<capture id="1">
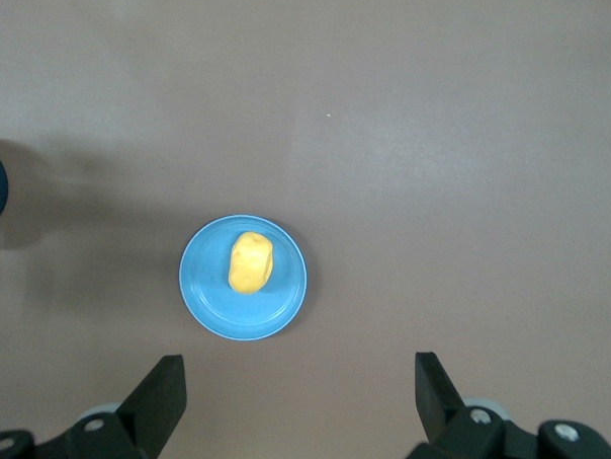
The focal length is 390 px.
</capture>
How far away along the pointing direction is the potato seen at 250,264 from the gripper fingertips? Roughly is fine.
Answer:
Roughly 40 cm ahead of the tips.
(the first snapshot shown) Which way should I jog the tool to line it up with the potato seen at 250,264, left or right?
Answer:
From what I can see, left.
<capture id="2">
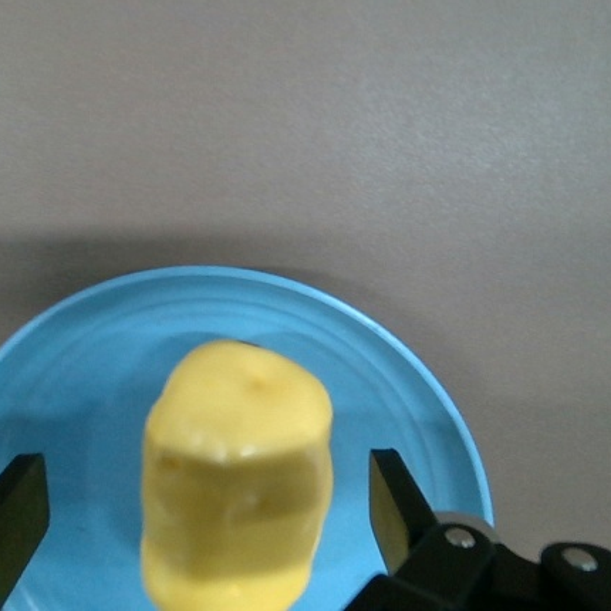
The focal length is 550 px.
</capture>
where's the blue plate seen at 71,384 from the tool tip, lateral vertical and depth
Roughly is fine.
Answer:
The move is 5 cm left, 1 cm up and 4 cm forward.
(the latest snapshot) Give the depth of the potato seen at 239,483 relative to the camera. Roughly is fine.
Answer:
It's about 15 cm away.
